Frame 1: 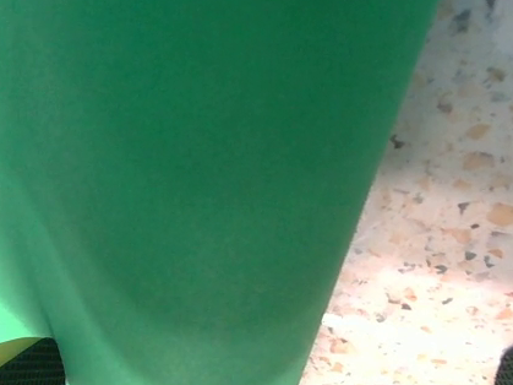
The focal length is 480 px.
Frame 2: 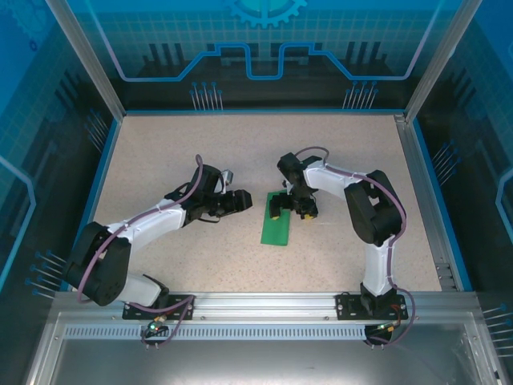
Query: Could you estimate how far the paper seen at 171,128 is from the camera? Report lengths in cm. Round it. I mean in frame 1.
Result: About 7 centimetres.
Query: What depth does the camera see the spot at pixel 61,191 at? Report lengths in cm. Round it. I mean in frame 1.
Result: About 8 centimetres.
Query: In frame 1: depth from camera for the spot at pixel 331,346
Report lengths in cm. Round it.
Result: About 9 centimetres.
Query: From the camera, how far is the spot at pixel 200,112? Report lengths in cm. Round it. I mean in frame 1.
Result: About 6 centimetres.
